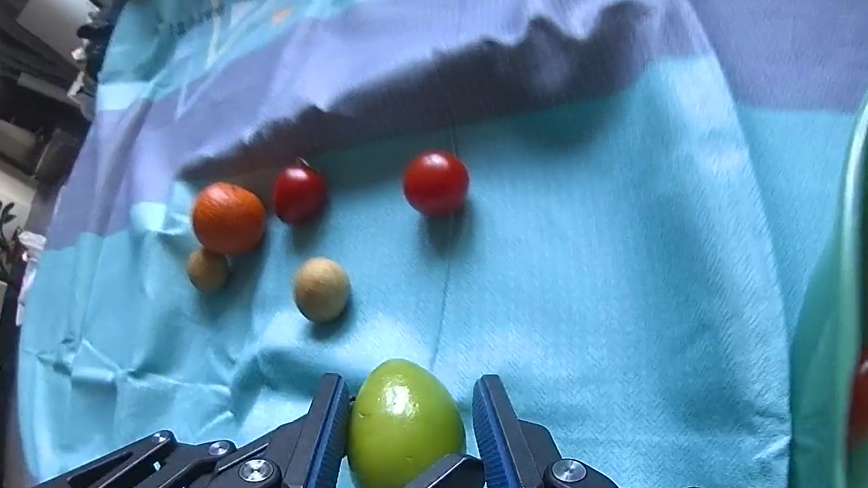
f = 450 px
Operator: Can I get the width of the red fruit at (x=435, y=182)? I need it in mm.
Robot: 27 millimeters.
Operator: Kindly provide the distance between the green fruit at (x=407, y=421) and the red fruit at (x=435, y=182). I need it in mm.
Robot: 102 millimeters.
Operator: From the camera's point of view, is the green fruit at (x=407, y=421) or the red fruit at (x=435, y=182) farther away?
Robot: The red fruit.
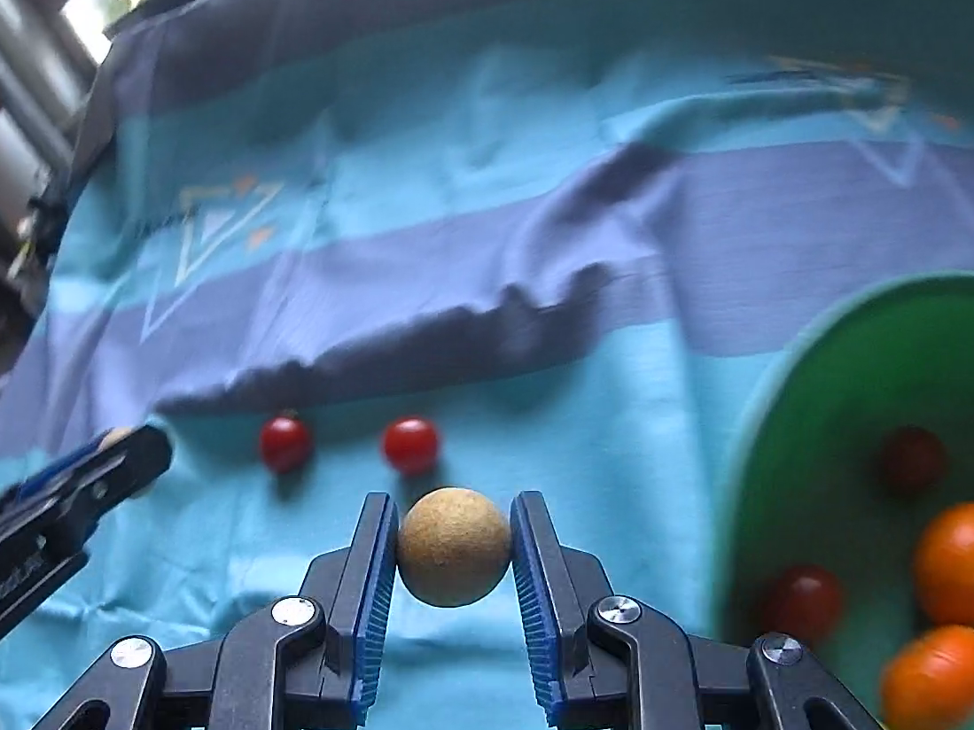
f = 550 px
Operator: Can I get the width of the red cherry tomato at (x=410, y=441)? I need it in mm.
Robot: 26 millimeters.
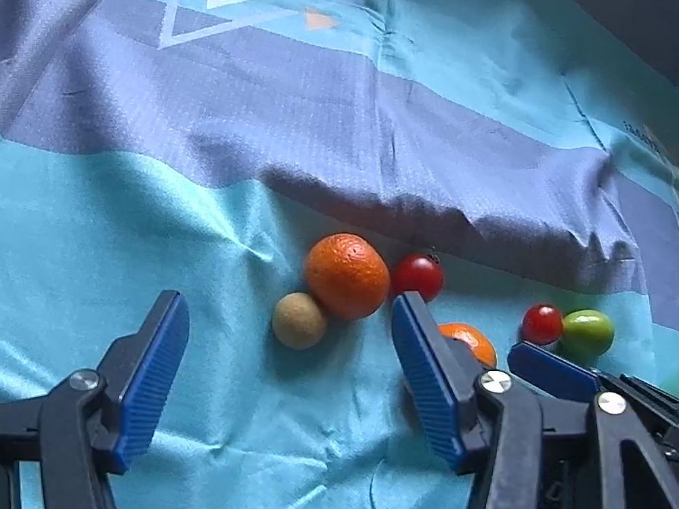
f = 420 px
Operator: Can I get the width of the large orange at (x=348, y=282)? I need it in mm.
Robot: 43 millimeters.
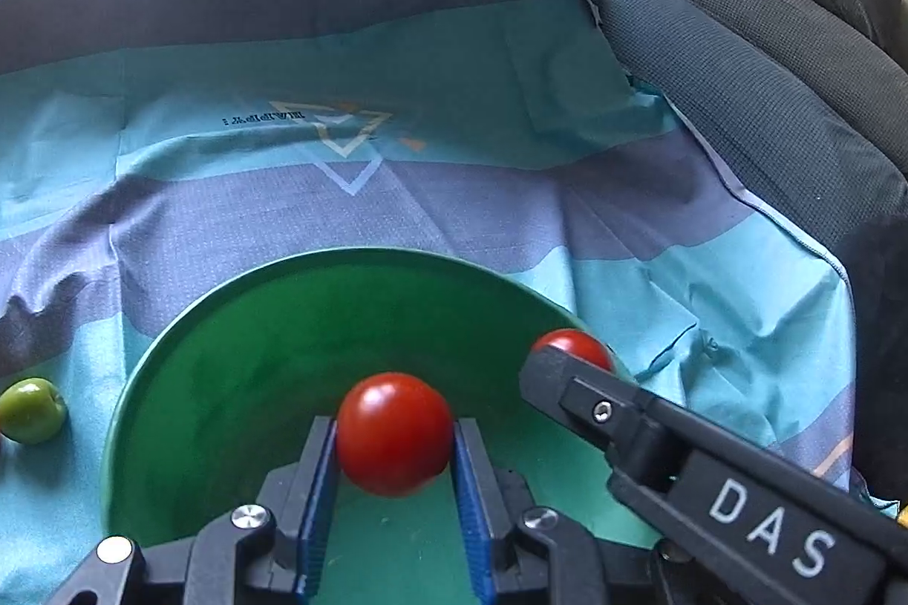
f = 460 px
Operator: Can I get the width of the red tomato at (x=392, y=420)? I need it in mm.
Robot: 29 millimeters.
